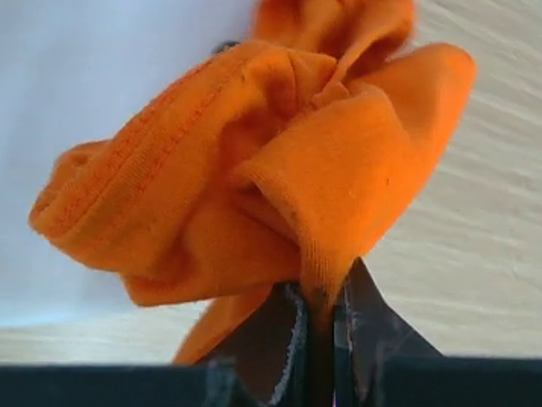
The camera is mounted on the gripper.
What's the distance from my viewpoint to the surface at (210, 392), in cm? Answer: 3.4
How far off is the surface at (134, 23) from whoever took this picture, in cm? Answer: 26.4
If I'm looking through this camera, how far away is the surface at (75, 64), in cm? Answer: 26.2
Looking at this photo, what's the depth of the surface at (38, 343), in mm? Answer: 369
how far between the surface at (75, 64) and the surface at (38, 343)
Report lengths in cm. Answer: 18.5
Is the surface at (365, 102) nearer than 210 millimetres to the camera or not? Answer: Yes
